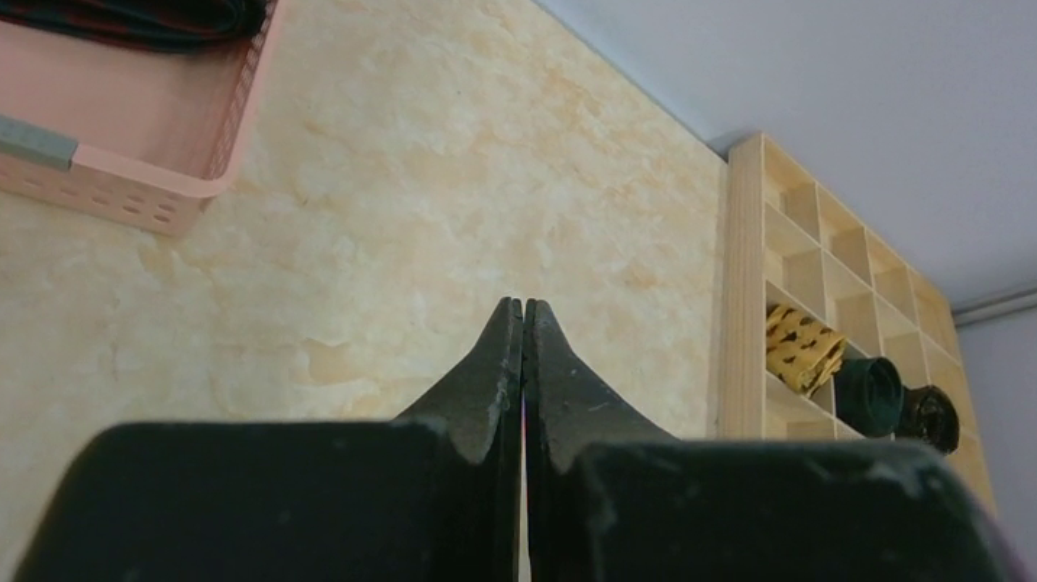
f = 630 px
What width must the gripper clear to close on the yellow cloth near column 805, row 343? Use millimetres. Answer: 73
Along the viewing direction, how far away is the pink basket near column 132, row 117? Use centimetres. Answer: 37.1
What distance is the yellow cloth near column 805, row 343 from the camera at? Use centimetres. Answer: 60.7
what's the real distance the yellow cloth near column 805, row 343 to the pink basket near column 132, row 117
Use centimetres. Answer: 58.8
